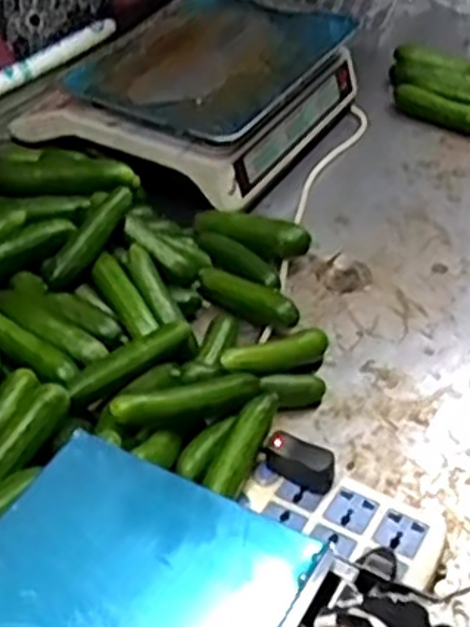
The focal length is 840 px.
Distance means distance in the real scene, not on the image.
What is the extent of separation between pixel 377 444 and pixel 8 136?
2.061ft

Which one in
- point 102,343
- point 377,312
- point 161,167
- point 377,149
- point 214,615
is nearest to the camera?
point 214,615

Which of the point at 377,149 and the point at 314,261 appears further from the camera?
the point at 377,149

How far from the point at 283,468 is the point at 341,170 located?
45.7cm

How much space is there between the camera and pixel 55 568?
0.45 metres

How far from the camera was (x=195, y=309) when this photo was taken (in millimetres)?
832

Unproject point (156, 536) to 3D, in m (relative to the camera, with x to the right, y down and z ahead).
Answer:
(-0.044, 0.124, 0.465)

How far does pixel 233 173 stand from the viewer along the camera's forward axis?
0.91 m

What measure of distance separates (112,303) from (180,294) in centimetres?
6.8

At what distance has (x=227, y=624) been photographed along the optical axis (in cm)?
42.7

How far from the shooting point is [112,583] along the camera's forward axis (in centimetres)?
44.6

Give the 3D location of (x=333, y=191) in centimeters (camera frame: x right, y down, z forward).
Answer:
(11.3, -13.9, 97.5)

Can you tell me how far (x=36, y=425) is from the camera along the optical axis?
62.8cm

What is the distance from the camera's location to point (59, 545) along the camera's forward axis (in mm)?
463

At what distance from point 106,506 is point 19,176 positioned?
20.51 inches

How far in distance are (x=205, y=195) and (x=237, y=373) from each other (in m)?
0.28

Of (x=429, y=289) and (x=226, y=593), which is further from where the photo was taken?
(x=429, y=289)

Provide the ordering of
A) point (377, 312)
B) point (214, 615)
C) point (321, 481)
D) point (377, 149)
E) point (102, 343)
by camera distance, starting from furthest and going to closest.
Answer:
point (377, 149) > point (377, 312) > point (102, 343) > point (321, 481) > point (214, 615)

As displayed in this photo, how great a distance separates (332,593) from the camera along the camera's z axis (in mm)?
441

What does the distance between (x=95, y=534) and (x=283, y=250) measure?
1.532ft

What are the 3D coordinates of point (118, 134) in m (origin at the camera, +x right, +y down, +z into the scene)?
(-0.125, -0.191, 0.944)

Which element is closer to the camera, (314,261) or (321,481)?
(321,481)

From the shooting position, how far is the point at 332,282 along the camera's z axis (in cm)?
87.5
